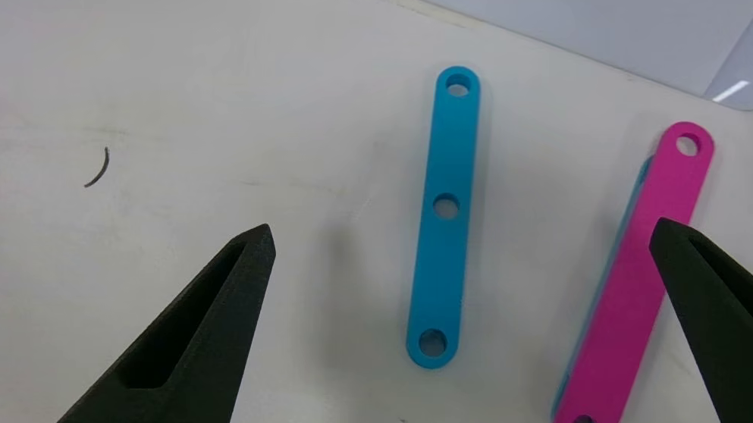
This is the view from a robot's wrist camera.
What's the range from the camera to the pink strip @ (637, 290)? [inches] A rough figure will do. (Use "missing" if it's out of view.)
7in
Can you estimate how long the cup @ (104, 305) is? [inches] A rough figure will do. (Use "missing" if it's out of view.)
missing
how long is the loose blue strip @ (440, 267)
[inches] A rough figure will do. (Use "missing" if it's out of view.)
5in
